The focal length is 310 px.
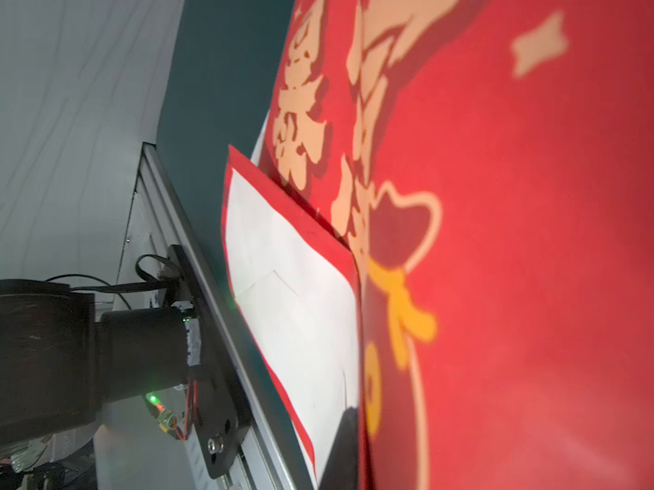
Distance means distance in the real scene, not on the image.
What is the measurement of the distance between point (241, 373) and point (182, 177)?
0.712 ft

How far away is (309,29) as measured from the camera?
156mm

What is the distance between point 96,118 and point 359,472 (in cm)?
51.2

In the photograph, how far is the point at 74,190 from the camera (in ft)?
1.55

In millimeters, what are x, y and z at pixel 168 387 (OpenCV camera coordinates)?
(-135, 116, 285)

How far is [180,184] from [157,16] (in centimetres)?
20.0

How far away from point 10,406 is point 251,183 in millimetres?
165

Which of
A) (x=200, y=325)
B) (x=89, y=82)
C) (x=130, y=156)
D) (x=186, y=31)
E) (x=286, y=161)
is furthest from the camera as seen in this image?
(x=130, y=156)

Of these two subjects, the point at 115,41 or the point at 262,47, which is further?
the point at 115,41

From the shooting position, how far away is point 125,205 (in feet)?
1.68

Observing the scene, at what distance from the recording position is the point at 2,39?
1.179ft

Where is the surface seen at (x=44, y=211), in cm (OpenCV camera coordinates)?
(-38.0, -4.2, 47.0)

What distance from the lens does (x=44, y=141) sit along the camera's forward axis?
426mm

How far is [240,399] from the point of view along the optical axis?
22.0 cm

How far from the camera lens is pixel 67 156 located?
44.5 cm

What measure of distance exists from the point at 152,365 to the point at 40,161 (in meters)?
0.35

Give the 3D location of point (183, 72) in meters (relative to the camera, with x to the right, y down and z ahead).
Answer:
(-0.155, -0.178, 0.366)

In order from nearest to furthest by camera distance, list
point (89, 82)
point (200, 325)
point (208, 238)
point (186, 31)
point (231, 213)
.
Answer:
point (231, 213)
point (200, 325)
point (208, 238)
point (186, 31)
point (89, 82)

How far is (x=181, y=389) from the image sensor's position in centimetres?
27.1

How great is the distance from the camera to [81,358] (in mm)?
209

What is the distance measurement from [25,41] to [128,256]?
0.26 m

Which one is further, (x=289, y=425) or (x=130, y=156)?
(x=130, y=156)

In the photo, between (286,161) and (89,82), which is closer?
(286,161)
